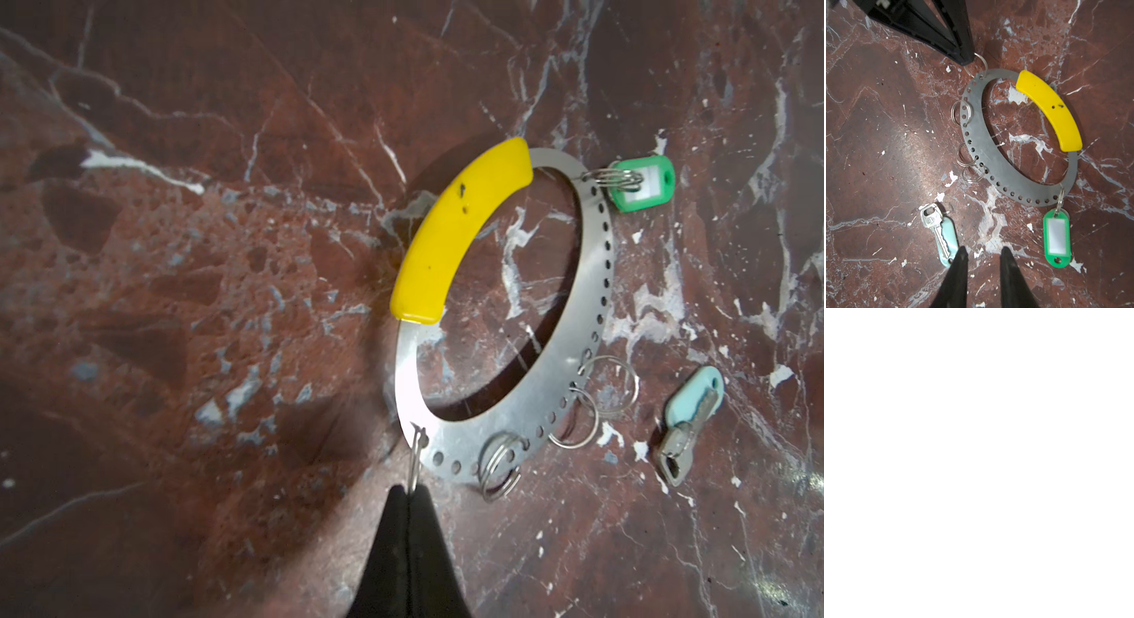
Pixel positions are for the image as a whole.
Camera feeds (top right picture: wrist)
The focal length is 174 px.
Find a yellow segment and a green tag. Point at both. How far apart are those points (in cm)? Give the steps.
Yellow segment: at (1051, 111), depth ≈ 15.6 cm
Green tag: at (1057, 240), depth ≈ 15.5 cm
Gap across the image ≈ 10.8 cm
Depth gap = 15.6 − 15.5 = 0.1 cm
Straight-line distance = √(gap across the image² + depth gap²) = √(10.8² + 0.1²) = 10.8 cm
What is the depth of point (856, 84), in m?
0.209
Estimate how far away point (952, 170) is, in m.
0.182
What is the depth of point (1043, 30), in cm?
16.6
